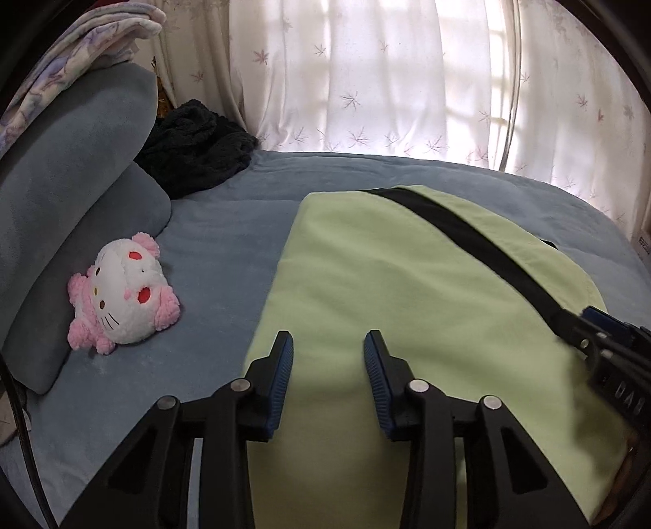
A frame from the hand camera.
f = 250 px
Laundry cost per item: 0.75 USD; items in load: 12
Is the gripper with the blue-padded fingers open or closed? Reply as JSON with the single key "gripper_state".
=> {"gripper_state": "open"}
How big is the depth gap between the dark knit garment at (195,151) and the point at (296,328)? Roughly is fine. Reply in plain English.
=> My estimate is 23 inches.
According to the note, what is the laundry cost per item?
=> The laundry cost is 0.75 USD per item.
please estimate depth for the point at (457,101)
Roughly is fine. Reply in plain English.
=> Close to 23 inches.
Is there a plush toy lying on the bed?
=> Yes, there is.
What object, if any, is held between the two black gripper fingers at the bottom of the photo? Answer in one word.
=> Nothing
